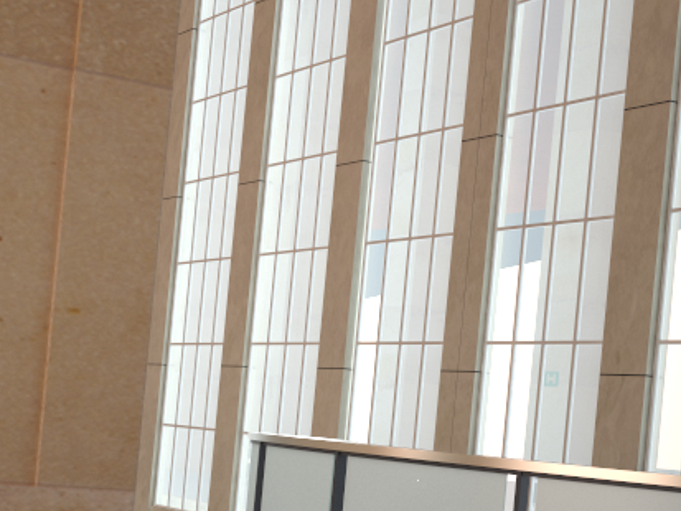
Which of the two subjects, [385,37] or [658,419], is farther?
[385,37]

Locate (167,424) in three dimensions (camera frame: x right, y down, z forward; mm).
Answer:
(-3533, 3451, 29654)

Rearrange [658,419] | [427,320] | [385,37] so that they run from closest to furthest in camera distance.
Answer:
[658,419]
[427,320]
[385,37]

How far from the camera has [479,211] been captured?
2227 cm

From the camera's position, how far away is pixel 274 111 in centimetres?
2789

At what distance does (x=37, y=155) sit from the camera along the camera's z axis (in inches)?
281

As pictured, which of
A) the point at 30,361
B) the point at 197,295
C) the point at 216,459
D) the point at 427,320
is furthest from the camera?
the point at 197,295

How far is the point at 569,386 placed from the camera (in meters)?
20.3

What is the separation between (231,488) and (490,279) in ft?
25.1

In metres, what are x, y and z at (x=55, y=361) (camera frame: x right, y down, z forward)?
(-1.40, 0.52, 7.09)

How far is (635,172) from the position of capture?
19786 mm

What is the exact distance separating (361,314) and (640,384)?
21.4ft

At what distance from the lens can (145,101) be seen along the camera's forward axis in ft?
24.5

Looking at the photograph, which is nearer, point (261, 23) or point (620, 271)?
point (620, 271)

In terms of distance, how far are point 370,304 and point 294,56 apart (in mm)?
5558

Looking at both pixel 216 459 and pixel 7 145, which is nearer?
pixel 7 145

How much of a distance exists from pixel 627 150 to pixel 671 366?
9.75 feet

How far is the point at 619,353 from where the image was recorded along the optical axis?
1949cm

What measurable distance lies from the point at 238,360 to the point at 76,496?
20.3 m

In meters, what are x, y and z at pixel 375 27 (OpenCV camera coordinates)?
(0.54, -3.79, 25.24)

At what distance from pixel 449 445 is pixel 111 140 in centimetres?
1530

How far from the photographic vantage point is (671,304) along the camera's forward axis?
19.1m

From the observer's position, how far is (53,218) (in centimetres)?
717
